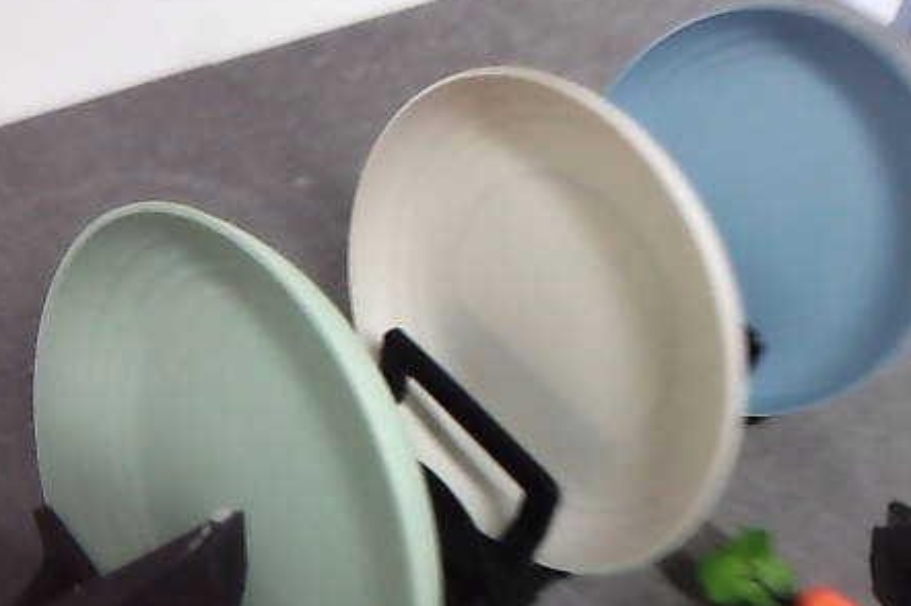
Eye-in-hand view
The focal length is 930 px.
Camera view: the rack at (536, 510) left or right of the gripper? left
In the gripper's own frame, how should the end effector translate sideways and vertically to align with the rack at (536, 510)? left by 0.011 metres / down by 0.120 metres
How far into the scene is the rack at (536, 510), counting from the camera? 0.376 metres
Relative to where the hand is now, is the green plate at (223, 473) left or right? left
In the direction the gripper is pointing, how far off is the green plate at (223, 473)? 0.174 metres
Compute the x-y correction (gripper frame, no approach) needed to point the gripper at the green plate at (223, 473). left by 0.118 metres / down by 0.082 metres
